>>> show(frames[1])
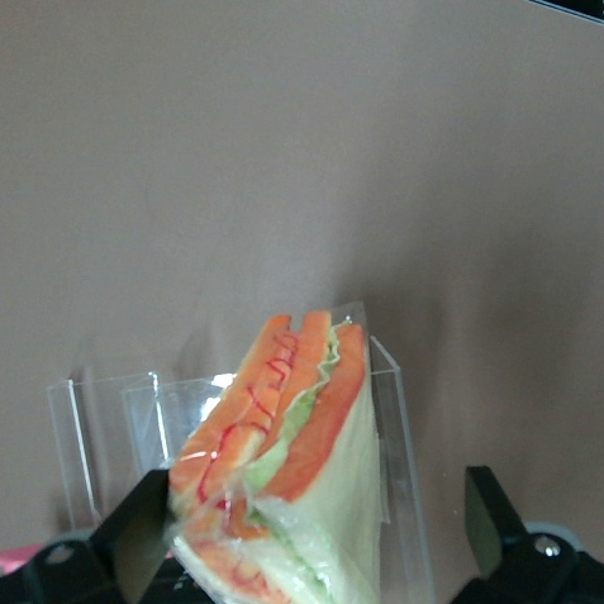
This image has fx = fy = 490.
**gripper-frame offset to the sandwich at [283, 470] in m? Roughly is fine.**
0.01 to the left, 0.01 up, 0.02 back

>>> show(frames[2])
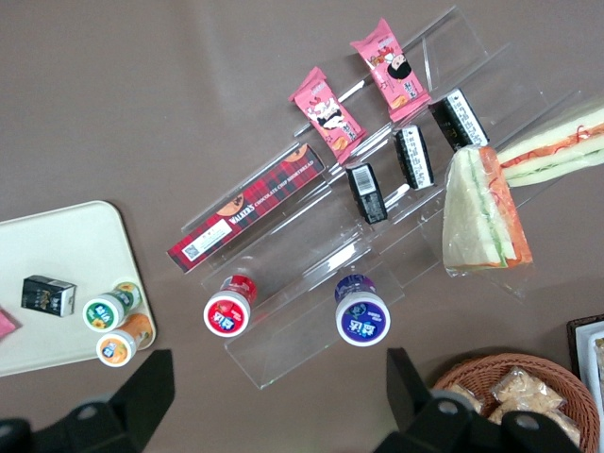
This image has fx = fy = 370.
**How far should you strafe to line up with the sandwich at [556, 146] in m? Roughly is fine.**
0.26 to the right

